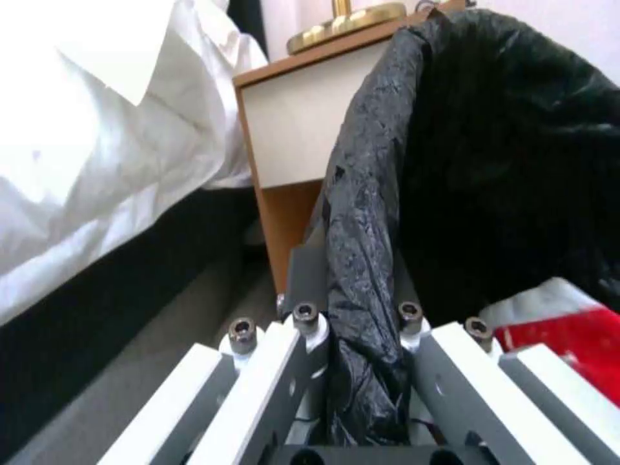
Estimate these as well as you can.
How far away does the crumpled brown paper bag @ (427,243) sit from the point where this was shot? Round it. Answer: I don't see the crumpled brown paper bag anywhere in the frame.
At which pixel can you see the nightstand, and how far away, in cm? Answer: (290,143), 57 centimetres
